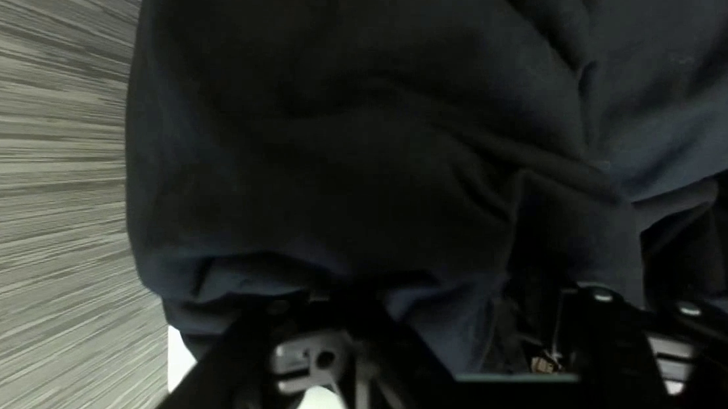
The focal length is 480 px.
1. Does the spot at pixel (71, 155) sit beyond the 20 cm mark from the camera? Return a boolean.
true
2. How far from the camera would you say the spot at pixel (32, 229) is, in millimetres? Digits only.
438
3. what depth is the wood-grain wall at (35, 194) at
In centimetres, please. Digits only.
43.4
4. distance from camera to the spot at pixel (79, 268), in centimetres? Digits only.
50.9
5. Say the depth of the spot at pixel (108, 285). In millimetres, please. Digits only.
563
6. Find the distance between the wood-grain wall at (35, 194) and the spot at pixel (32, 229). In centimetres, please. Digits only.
3.3
